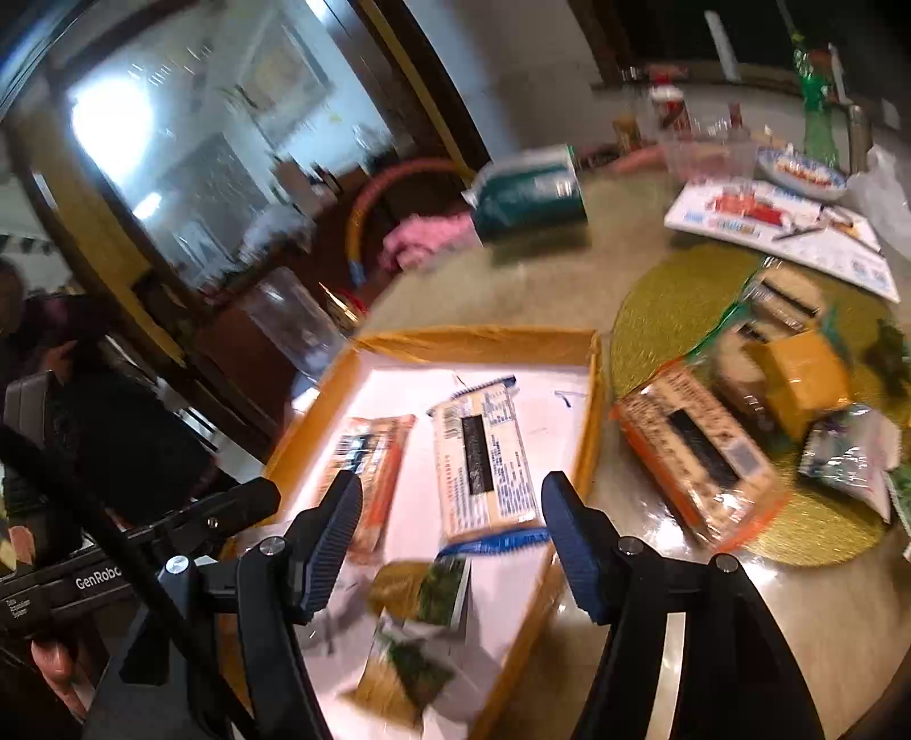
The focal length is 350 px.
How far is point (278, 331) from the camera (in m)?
0.400
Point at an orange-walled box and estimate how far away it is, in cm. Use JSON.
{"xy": [478, 341], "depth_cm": 26.1}
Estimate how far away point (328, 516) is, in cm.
8.9
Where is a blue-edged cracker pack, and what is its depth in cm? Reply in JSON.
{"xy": [484, 467], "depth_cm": 19.9}
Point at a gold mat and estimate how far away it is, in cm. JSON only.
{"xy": [672, 307], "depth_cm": 24.9}
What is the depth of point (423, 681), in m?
0.129
